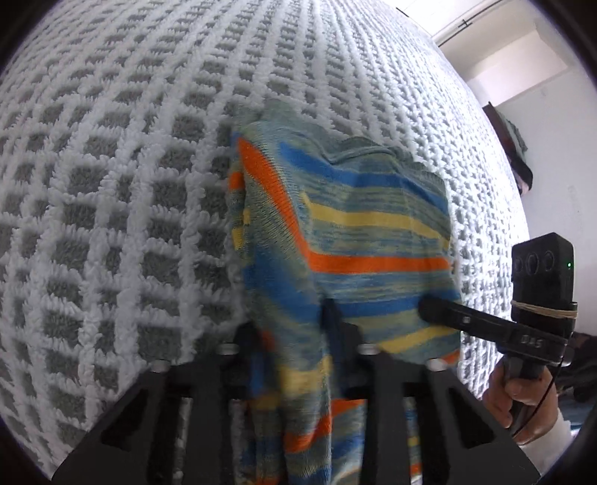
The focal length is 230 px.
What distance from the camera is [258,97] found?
0.136m

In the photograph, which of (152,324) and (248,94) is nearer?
(152,324)

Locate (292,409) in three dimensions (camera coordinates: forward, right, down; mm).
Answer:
(90, -2, 78)

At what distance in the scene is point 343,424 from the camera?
0.110 meters

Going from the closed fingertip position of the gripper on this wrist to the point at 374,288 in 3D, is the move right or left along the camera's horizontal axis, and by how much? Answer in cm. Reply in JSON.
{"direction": "right", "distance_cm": 5.0}

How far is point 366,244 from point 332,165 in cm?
5.7

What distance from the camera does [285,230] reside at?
104mm

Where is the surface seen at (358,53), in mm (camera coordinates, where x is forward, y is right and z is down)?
(219, 83, -258)

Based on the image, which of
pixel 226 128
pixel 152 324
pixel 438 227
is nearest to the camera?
pixel 152 324

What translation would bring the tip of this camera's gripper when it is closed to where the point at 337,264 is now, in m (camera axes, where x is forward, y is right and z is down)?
(0.005, 0.025, -0.024)

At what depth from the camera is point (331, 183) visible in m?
0.141

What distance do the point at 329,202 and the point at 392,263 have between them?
0.060 meters

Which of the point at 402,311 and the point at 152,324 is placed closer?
the point at 152,324

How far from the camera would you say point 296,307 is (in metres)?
0.102

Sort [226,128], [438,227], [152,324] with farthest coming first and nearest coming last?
1. [438,227]
2. [226,128]
3. [152,324]

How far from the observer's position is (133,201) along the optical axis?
0.091m

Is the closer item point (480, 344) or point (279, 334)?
point (279, 334)

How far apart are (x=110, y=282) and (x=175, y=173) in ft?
0.207

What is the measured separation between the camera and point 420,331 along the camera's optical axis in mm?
150

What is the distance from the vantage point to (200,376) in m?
0.063

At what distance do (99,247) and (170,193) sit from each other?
0.046 metres

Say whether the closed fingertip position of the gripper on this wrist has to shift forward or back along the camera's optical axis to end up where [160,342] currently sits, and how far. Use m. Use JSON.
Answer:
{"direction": "back", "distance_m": 0.043}

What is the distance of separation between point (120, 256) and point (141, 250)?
0.038ft

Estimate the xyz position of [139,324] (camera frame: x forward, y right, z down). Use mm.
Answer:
(85, -73, 37)

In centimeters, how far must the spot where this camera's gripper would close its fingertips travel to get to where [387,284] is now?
6.3

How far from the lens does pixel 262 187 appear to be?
106 mm

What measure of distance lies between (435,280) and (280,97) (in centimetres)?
18.7
